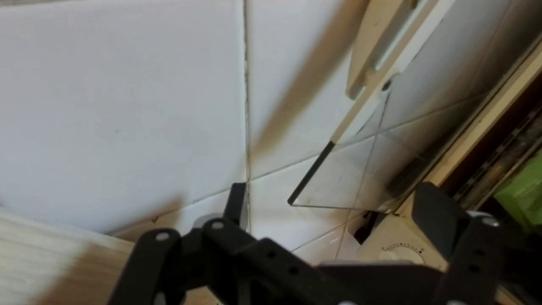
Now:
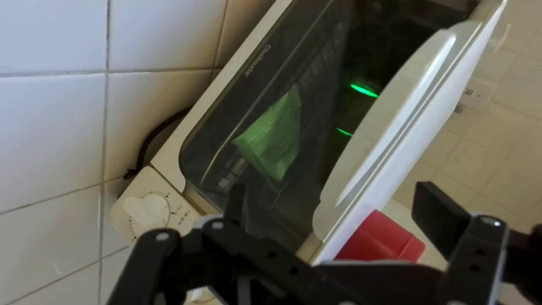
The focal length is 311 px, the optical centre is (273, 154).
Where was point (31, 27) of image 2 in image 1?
[338, 119]
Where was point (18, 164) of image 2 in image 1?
[301, 222]
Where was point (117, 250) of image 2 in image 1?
hidden
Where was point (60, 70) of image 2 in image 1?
[346, 147]
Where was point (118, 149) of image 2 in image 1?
[365, 197]
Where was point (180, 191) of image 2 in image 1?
hidden
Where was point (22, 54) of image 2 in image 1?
[326, 142]
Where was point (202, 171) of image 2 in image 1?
hidden
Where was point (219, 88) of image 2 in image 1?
[479, 135]
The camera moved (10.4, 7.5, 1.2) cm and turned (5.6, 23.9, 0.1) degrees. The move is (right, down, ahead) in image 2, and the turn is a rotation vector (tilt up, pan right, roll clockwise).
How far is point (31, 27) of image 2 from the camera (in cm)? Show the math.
Match in image 1: (338, 119)
Lens distortion: small
With the camera's turn undone = (338, 119) rotated by (-5.6, -23.9, -0.1) degrees = (206, 150)
Shift in x = 206 - 31 = 175 px
Pixels from centre = 206 - 273 = -67 px
Depth = (focal length * move right - pixels from centre * move ahead) / shift = (311 * 10.4 - (-67) * 1.2) / 175 = (3234.4 - (-80.4)) / 175 = 3314.8 / 175 = 18.9 cm
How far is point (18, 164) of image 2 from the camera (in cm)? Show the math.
Match in image 1: (301, 222)
Lens distortion: small
With the camera's turn undone = (301, 222) rotated by (-5.6, -23.9, -0.1) degrees = (166, 260)
Shift in x = 166 - 18 = 148 px
Pixels from centre = 166 - 273 = -107 px
Depth = (focal length * move right - pixels from centre * move ahead) / shift = (311 * 10.4 - (-107) * 1.2) / 148 = (3234.4 - (-128.4)) / 148 = 3362.8 / 148 = 22.7 cm
